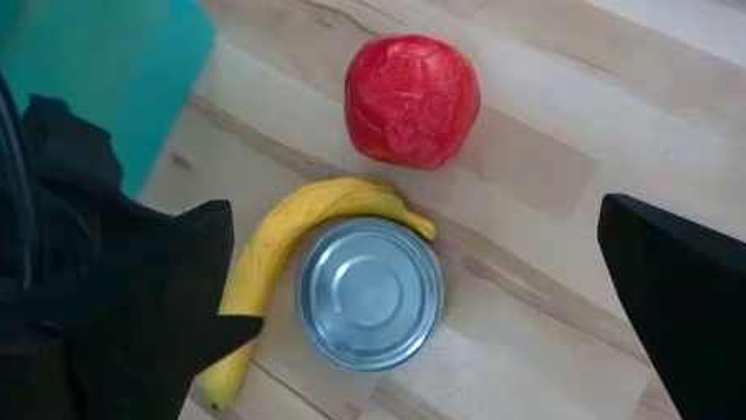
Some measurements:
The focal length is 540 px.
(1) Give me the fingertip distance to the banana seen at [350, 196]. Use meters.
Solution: Looks like 0.217 m.
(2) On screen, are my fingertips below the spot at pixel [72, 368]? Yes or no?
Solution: No.
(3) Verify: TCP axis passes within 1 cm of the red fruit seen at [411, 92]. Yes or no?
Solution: No.
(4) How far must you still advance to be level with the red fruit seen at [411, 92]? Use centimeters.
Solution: 17.4 cm in the pointing direction.
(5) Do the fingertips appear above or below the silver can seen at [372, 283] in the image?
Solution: In the image, the fingertips are above the silver can seen at [372, 283].
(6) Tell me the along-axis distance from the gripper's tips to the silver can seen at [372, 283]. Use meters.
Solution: I'd say 0.167 m.
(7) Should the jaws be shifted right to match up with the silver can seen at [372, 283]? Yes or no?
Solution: No.
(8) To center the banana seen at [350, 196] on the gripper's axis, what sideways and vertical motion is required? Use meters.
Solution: Move 0.027 m left and 0.090 m down.
